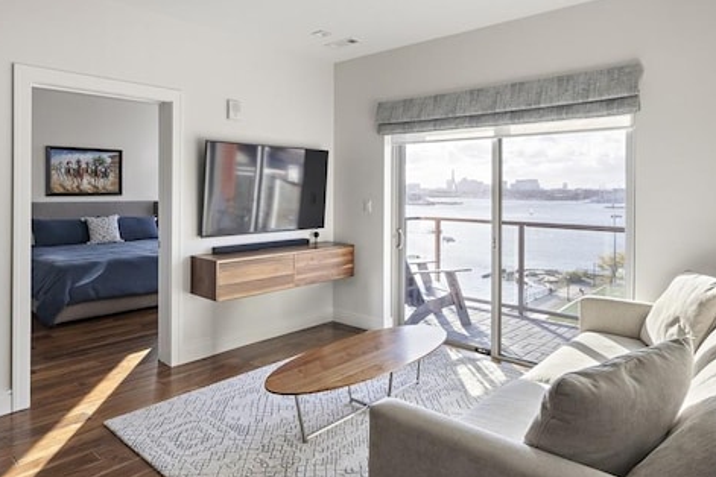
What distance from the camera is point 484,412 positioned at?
215cm

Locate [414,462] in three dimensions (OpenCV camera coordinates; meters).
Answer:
(0.16, 0.63, 1.47)

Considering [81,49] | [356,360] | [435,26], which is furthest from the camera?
[435,26]

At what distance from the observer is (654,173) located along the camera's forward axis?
3.43 metres

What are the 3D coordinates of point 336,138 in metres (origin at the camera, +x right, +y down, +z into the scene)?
(-0.20, -0.96, 5.30)

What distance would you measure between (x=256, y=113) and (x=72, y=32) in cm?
150

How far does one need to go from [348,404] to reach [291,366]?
587mm

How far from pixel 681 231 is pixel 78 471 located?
3625mm

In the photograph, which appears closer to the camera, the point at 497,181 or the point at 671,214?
the point at 671,214

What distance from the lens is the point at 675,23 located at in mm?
3337

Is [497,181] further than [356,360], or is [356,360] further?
[497,181]

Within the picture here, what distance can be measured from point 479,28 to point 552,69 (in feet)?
2.34

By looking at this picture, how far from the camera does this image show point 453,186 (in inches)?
180

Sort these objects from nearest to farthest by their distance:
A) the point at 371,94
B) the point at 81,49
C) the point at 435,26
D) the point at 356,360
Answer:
the point at 356,360
the point at 81,49
the point at 435,26
the point at 371,94

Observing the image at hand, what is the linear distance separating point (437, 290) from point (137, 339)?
2738 mm

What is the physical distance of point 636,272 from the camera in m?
3.51

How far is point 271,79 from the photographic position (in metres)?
4.78

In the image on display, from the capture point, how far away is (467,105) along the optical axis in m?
4.24

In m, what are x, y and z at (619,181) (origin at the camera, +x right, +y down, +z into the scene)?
(1.76, -0.38, 3.64)

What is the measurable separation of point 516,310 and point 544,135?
4.45ft

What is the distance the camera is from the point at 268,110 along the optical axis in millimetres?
4768

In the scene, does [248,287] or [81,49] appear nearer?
[81,49]

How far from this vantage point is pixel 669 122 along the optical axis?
133 inches
